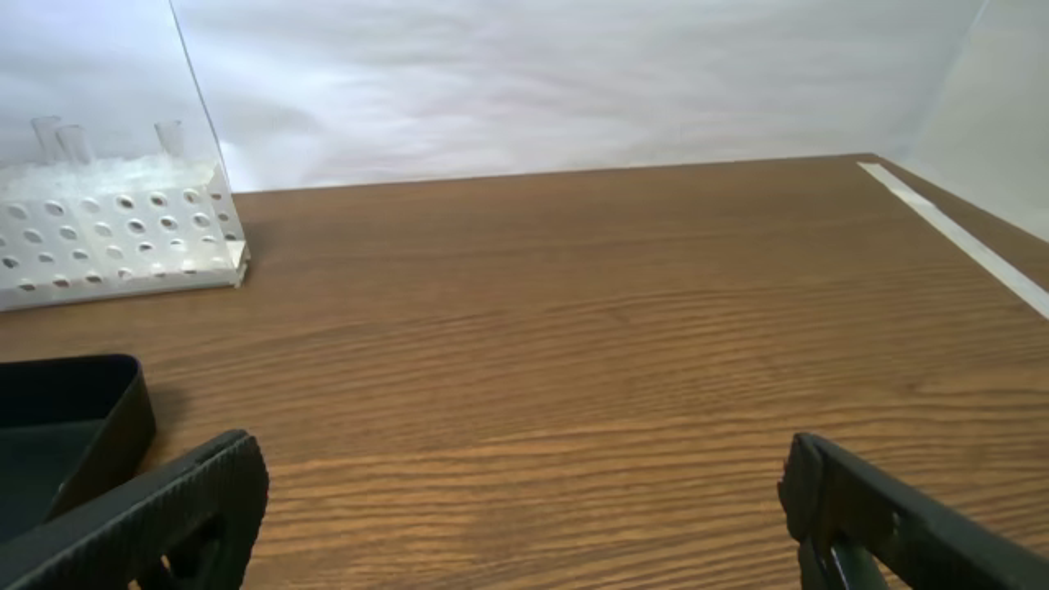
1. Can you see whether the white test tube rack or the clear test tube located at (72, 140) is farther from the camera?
the clear test tube
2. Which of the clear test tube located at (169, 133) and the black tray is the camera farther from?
the clear test tube
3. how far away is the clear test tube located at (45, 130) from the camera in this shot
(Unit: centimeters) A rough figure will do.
51 centimeters
